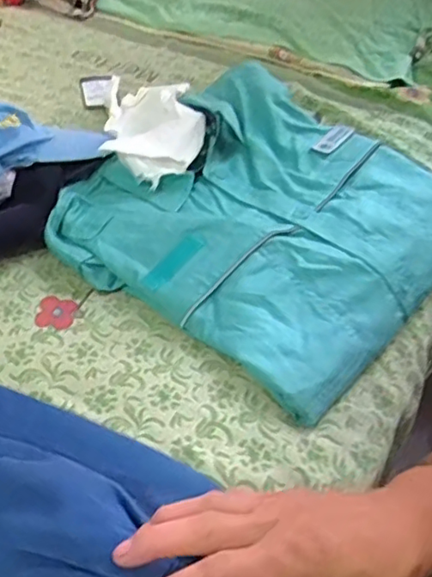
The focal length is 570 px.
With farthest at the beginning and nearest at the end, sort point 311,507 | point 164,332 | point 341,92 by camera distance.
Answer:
point 341,92
point 164,332
point 311,507

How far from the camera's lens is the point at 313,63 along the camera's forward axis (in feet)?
2.959

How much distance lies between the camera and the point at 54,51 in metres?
0.960

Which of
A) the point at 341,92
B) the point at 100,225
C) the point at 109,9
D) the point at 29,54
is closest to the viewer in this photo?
the point at 100,225

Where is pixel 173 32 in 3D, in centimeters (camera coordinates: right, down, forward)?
(-7.3, -44.7, 99.7)

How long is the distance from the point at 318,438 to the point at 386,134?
0.475 meters

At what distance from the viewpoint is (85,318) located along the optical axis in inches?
21.07

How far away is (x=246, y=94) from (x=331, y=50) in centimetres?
29.0

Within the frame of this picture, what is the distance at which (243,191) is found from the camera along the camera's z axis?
0.629 meters

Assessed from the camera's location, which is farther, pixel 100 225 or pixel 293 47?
pixel 293 47

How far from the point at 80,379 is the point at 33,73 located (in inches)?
24.11

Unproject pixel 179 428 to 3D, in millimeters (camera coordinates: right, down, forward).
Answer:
(-28, 109, 450)

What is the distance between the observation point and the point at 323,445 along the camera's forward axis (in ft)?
1.519

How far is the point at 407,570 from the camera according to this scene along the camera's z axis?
305mm

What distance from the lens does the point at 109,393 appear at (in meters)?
0.473

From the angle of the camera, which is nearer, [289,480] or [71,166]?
[289,480]

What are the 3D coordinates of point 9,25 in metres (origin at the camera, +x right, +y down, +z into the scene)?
(-0.366, -0.467, 1.015)

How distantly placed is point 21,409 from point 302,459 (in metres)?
0.220

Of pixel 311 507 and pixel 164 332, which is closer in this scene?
pixel 311 507

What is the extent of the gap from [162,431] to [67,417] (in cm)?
7.4

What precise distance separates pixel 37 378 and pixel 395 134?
56.2 centimetres

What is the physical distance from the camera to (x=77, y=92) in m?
0.843

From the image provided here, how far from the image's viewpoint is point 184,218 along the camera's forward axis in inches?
22.91
